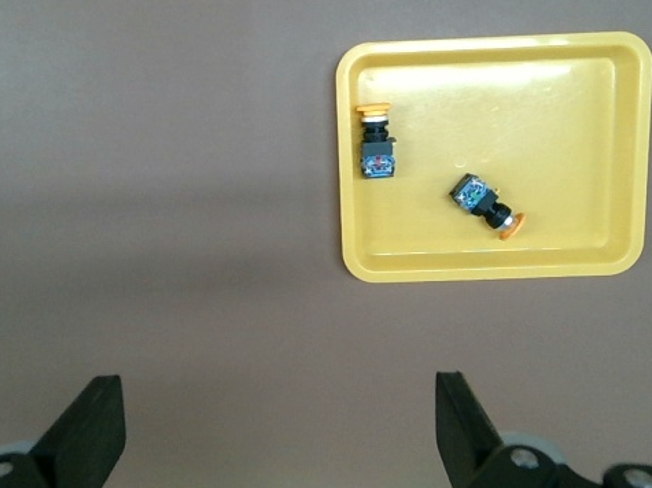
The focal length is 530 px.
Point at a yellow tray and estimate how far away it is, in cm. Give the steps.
Pixel: (545, 113)
Opposite edges: (340, 162), (647, 152)
Apparent span = √((647 - 340)² + (162 - 152)²) = 307 px
Physical span ≈ 33.5 cm
Distance from the camera = focal length · physical span / apparent span = 530 · 33.5 / 307 = 57.8 cm
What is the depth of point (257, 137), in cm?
60.7
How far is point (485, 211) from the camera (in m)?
0.586
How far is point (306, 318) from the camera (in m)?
0.639
